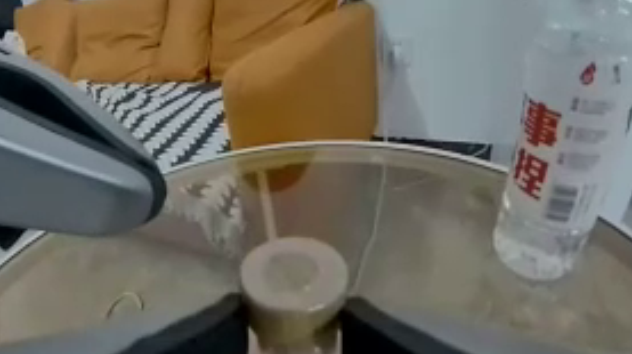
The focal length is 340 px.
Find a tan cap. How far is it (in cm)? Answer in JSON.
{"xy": [295, 282], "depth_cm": 9.9}
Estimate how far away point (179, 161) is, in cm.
59.6
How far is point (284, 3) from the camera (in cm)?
82.5
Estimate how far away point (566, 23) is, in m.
0.142
